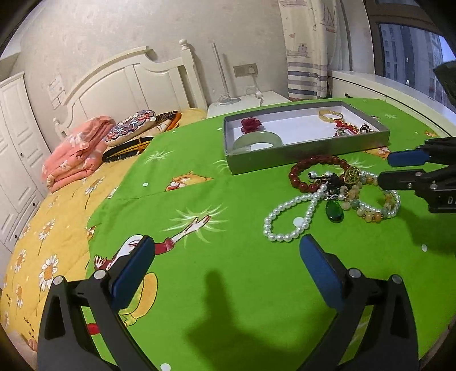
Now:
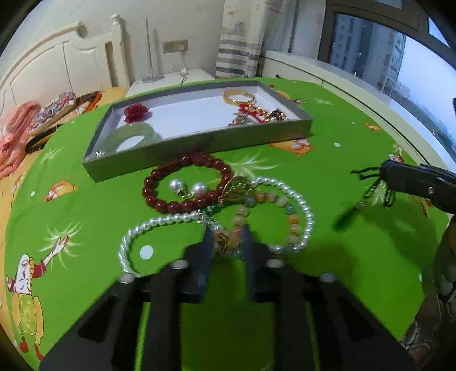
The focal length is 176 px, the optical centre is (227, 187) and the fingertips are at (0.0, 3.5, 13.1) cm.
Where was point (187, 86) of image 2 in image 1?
[283, 105]
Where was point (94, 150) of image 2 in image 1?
[229, 149]
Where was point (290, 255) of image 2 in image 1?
[386, 218]
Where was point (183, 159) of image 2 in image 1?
[311, 159]
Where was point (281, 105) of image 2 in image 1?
[364, 121]
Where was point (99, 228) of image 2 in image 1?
[246, 207]
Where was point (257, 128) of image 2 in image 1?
[356, 138]
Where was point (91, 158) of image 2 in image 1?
[236, 153]
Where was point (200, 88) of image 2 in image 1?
[296, 108]
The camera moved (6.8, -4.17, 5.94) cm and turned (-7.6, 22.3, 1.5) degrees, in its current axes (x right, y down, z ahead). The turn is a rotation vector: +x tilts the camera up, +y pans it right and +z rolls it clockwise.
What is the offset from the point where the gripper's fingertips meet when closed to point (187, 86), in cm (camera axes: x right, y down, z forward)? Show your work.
Same point in image 1: (283, 105)
Lens distortion: too large to triangulate
Depth by eye ≈ 27.2 cm
Right of the camera ≈ -7.2 cm
Down from the camera ≈ -18.2 cm
Offset = (right, down, depth) - fingertips = (-7.2, -18.2, 27.2) - (0.0, 3.5, 13.1) = (-7.2, -21.7, 14.1) cm
Is that point where the fingertips would close? no
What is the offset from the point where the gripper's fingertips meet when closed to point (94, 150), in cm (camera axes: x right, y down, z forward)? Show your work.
Same point in image 1: (229, 149)
Lens distortion: too large to triangulate
Depth by eye ≈ 16.7 cm
Right of the camera ≈ -16.3 cm
Down from the camera ≈ -4.6 cm
Offset = (right, down, depth) - fingertips = (-16.3, -4.6, 16.7) - (0.0, 3.5, 13.1) = (-16.3, -8.1, 3.6) cm
Is that point where the fingertips would close? no
